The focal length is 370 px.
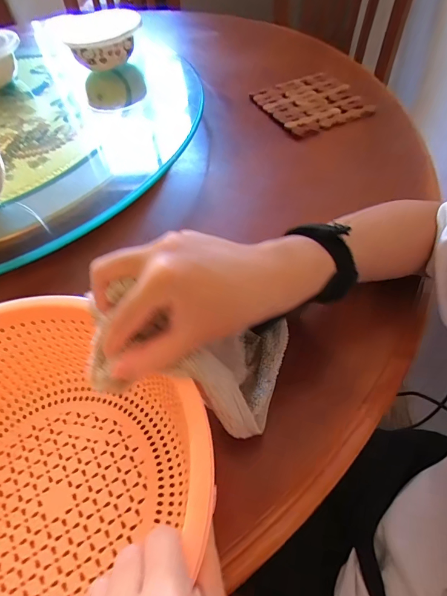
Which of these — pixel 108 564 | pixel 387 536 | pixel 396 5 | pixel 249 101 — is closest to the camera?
pixel 108 564

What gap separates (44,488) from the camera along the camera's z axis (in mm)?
273

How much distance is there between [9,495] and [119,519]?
87mm

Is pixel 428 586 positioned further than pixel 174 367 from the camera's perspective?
Yes

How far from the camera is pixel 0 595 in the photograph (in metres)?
0.238

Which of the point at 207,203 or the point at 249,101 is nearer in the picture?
the point at 207,203

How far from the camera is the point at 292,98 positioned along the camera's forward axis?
58.1cm

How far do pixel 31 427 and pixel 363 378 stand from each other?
0.278m

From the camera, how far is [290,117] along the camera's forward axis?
544 millimetres

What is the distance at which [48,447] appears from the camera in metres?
0.291

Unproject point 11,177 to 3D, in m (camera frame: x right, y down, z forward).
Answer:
(-0.256, -0.146, 0.444)

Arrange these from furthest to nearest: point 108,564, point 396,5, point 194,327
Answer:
point 396,5 → point 108,564 → point 194,327

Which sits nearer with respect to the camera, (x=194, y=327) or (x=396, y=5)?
(x=194, y=327)

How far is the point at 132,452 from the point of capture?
11.18 inches

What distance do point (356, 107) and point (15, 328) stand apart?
0.541 metres

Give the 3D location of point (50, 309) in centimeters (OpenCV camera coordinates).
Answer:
(-12.4, 0.8, 26.4)

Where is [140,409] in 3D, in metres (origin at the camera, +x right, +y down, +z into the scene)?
(-0.068, 0.091, 0.300)

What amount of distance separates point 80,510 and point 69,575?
37mm

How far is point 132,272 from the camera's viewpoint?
20.8 centimetres

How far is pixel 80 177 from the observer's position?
44.4 cm

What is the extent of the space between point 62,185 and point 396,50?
1105 mm

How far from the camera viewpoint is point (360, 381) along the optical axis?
30.8 centimetres

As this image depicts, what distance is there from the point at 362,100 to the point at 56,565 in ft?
2.138
